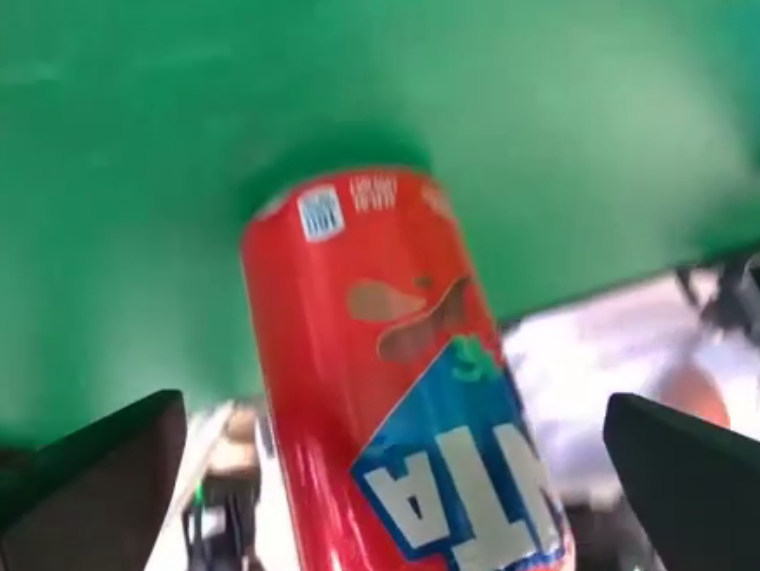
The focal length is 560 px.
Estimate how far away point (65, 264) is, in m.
0.17
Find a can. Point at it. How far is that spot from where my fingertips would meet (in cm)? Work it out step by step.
Where the fingertips would meet: pixel (399, 416), depth ≈ 11.0 cm
Can: pixel (393, 391), depth ≈ 12.7 cm
Forward = object depth - fingertip depth = 12.7 - 11.0 = 1.7 cm
Right of the fingertips ≈ 0.0 cm
Down from the fingertips ≈ -0.3 cm
Distance = √(forward² + right² + down²) = √(1.7² + 0.0² + (-0.3)²) = 1.7 cm
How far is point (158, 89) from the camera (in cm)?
11.7
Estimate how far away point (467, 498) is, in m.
0.12
